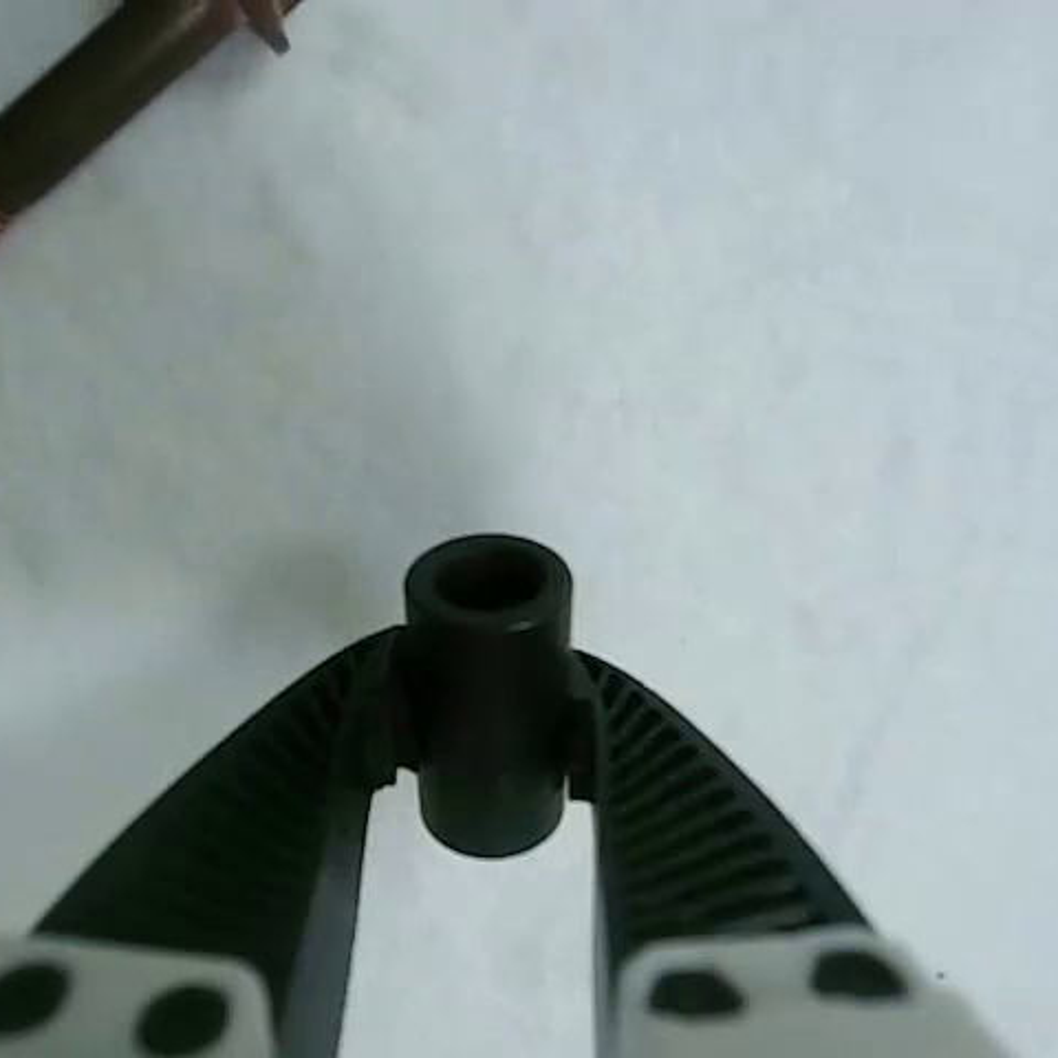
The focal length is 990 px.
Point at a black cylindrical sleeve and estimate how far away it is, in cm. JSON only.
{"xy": [492, 682], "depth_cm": 11.4}
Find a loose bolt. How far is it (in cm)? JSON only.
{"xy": [18, 155], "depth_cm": 12.3}
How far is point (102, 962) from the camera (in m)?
0.073
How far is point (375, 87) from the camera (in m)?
0.138
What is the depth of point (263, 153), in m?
0.138
